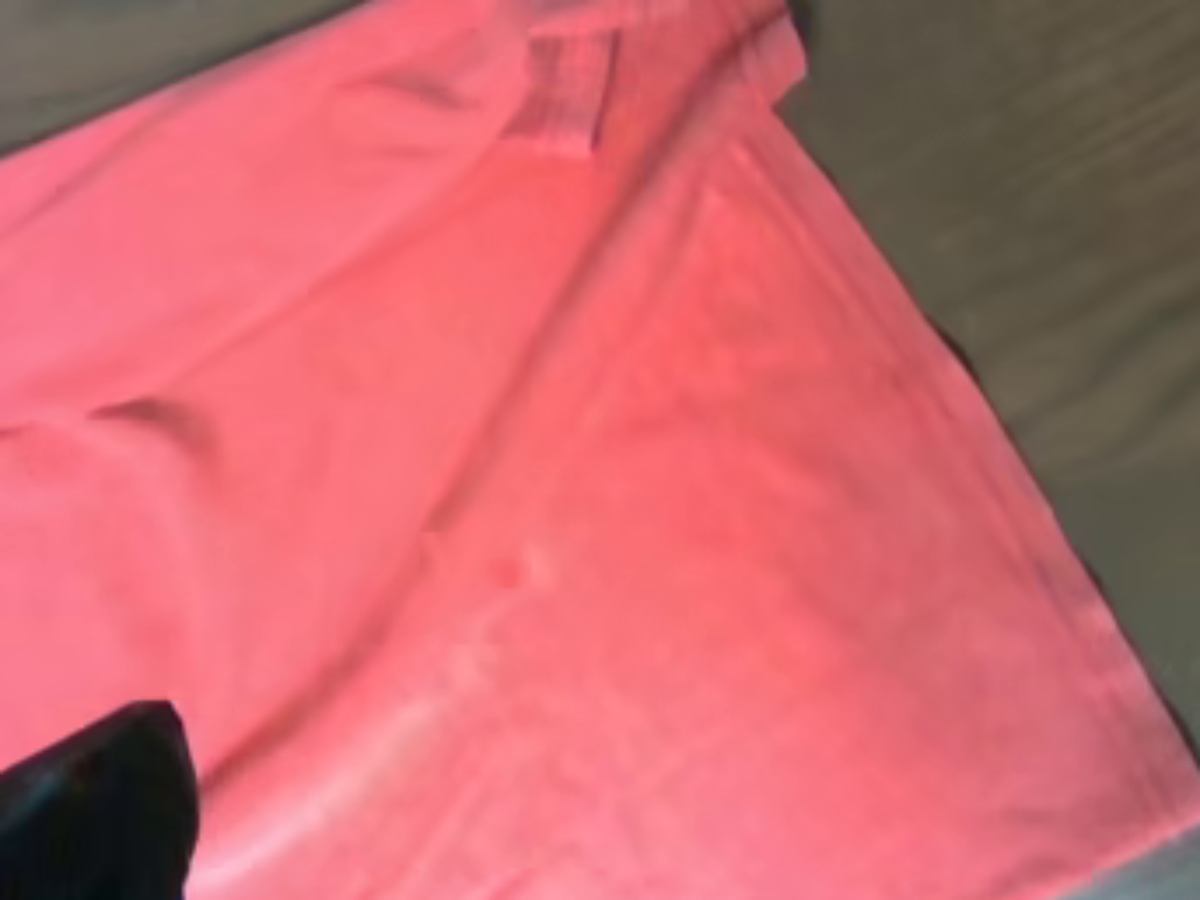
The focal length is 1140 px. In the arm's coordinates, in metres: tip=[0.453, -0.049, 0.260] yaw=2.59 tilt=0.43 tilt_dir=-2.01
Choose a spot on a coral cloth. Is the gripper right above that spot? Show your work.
Coral cloth: pixel (386, 411)
Spot straight below the gripper: (795, 484)
Gap right in the picture ≈ -0.134 m
Gap up in the picture ≈ 0.022 m
Picture right, in the arm's axes = (cos(yaw), sin(yaw)) = (cos(2.59), sin(2.59)) = (-0.852, 0.524)
Picture up, in the arm's axes = (-sin(yaw), cos(yaw)) = (-0.524, -0.852)
Move = gap right × picture right + gap up × picture up = -0.134 × (-0.852, 0.524) + 0.022 × (-0.524, -0.852) = (0.103, -0.089) m
Goal = tip + move = (0.453, -0.049) + (0.103, -0.089) = (0.556, -0.138) m
Length of the move = √(0.103² + (-0.089)²) = 0.136 m
Lined up (within 0.02 m)? 0.136 ≥ 0.02, so no
